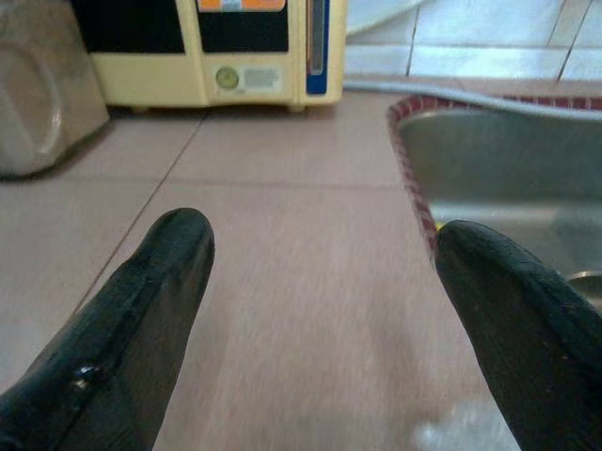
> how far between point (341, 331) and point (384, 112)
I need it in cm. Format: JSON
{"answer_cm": 27.5}
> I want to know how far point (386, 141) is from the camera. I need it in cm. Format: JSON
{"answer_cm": 33.8}
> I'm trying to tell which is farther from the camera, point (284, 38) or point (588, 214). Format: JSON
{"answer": "point (588, 214)"}
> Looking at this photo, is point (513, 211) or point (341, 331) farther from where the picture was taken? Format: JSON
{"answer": "point (513, 211)"}
